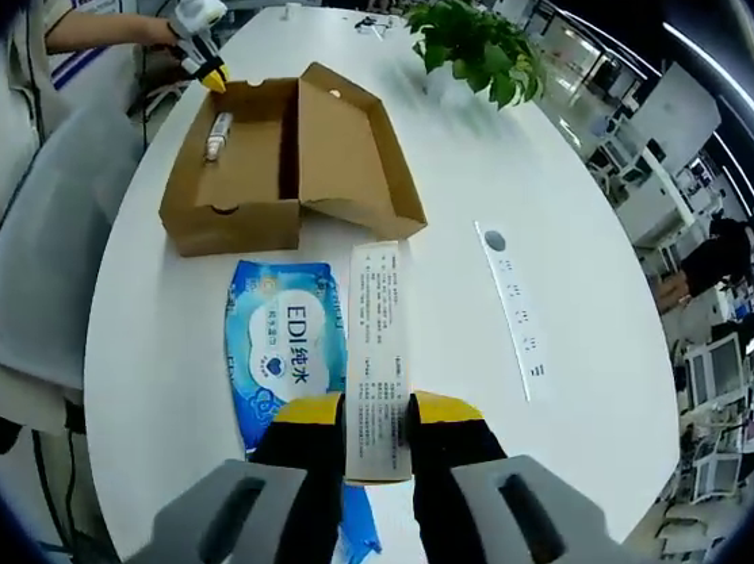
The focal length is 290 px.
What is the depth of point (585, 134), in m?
3.00
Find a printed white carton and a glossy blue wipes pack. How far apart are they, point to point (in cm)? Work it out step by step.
Printed white carton: at (378, 357), depth ≈ 11.9 cm
Glossy blue wipes pack: at (274, 350), depth ≈ 24.1 cm
Difference across the image ≈ 10.1 cm
Depth difference = 24.1 − 11.9 = 12.2 cm
Straight-line distance = √(difference across the image² + depth difference²) = √(10.1² + 12.2²) = 15.8 cm
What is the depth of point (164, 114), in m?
1.43
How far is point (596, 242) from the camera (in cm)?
52.4
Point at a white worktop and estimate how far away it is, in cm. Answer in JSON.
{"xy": [512, 194], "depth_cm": 50.5}
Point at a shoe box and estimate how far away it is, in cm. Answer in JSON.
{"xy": [282, 160], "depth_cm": 40.1}
